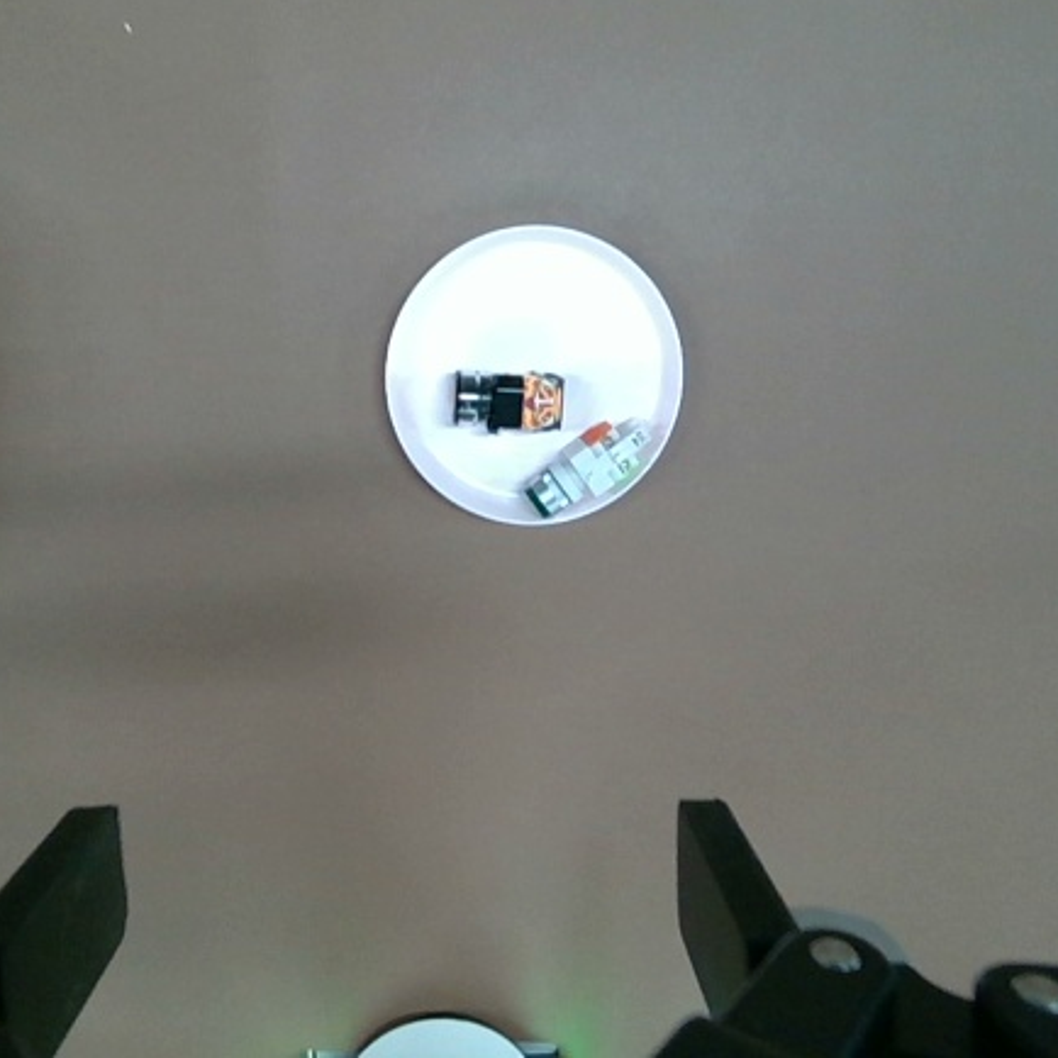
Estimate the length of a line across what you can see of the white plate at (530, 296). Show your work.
Actual span ~ 18.4 cm
Edge pixels: (533, 225), (533, 522)
Span in pixels = 522 - 225 = 297 px
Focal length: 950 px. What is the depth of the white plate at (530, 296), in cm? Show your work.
Depth = focal length * actual span / span in pixels = 950 * 18.4 / 297 = 58.9 cm
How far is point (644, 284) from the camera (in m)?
0.579
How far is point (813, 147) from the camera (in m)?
0.580
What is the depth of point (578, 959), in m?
0.672
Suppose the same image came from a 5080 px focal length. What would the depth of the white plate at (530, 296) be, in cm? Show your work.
Depth = focal length * actual span / span in pixels = 5080 * 18.4 / 297 = 314.7 cm
